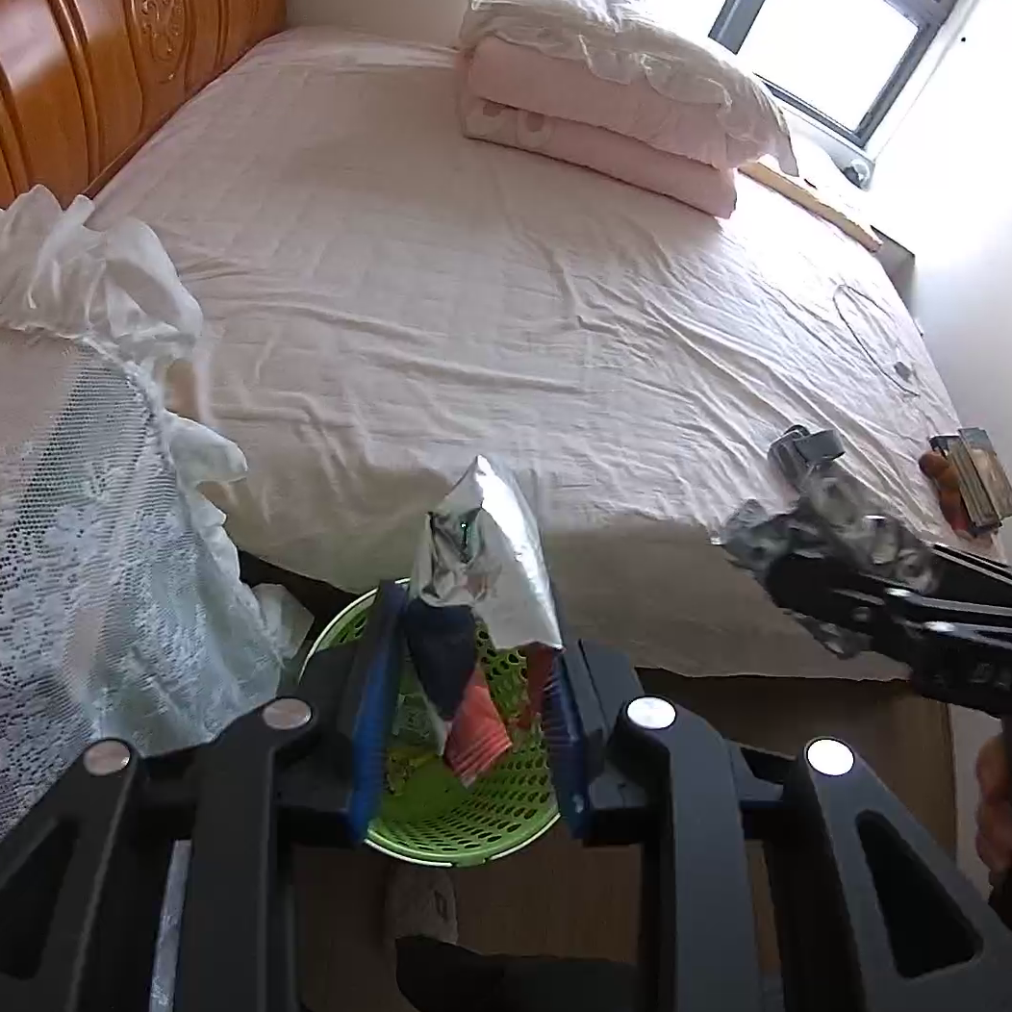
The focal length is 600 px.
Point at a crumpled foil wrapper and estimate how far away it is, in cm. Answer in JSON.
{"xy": [476, 570], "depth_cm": 10.9}
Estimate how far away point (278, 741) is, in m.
0.068
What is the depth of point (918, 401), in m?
1.067
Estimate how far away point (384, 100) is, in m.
1.112
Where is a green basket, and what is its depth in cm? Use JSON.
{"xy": [524, 811], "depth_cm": 48.9}
